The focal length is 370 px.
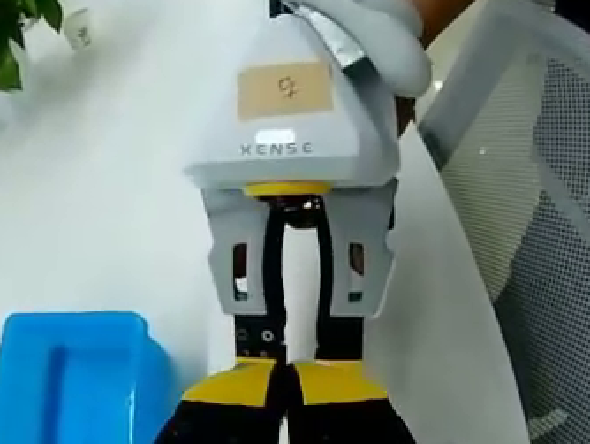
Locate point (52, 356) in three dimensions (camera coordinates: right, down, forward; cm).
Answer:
(-18.6, 10.9, 23.1)

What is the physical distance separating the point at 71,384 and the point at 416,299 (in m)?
0.26

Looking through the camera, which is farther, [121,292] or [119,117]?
[119,117]

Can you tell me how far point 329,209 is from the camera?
15.5 centimetres

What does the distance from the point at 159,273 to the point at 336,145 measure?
21.9 cm

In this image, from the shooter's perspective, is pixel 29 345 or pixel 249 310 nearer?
pixel 249 310

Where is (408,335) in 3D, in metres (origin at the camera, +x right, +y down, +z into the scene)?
(0.075, 0.075, 0.231)

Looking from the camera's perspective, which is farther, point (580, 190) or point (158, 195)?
point (158, 195)

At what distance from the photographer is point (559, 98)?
22.0 cm

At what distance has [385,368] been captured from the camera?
0.721 feet

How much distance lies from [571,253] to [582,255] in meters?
0.01

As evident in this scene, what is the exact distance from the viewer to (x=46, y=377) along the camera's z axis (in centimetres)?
22.0

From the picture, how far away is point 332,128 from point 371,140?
0.01m

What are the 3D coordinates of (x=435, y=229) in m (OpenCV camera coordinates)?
(0.110, 0.007, 0.278)

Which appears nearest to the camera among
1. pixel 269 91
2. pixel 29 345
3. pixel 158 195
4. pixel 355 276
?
pixel 269 91

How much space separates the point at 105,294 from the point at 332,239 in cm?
21.1

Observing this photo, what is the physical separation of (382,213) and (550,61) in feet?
0.69

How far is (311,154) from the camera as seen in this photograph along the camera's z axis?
4.28 inches

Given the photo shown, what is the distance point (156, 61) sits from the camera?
20.17 inches

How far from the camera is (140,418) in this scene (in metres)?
0.17

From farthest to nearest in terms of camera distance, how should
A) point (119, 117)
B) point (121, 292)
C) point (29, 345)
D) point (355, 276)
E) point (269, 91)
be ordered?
1. point (119, 117)
2. point (121, 292)
3. point (29, 345)
4. point (355, 276)
5. point (269, 91)

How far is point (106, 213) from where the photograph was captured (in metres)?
0.33

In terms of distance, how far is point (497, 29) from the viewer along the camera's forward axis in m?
0.25
